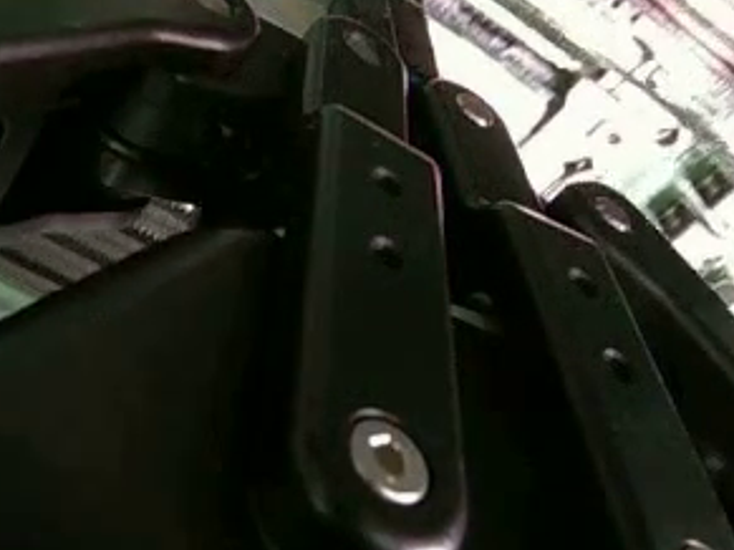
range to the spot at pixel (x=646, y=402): 0.094 meters
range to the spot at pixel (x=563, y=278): 0.104 meters
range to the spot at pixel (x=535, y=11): 0.181 meters
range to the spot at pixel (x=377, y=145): 0.103 meters
